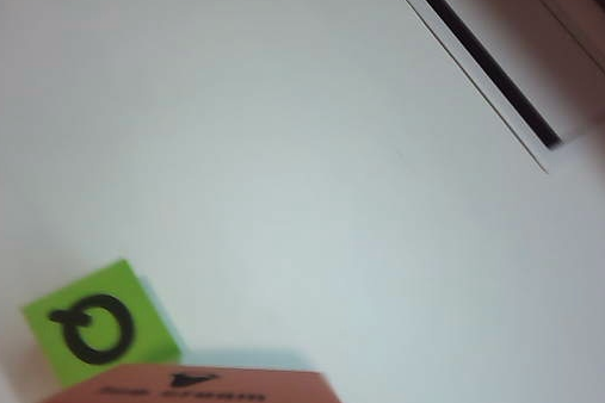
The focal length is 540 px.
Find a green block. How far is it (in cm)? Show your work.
Position in the image: (100, 322)
Edge pixels: (48, 357), (154, 307)
Size in pixels = √((154 - 48)² + (357 - 307)²) = 117 px
Actual size ≈ 4.8 cm
Depth = focal length · actual size / size in pixels = 540 · 4.8 / 117 = 22.2 cm
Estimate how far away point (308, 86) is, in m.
0.359
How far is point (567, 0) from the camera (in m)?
0.428
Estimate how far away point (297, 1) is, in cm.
38.2
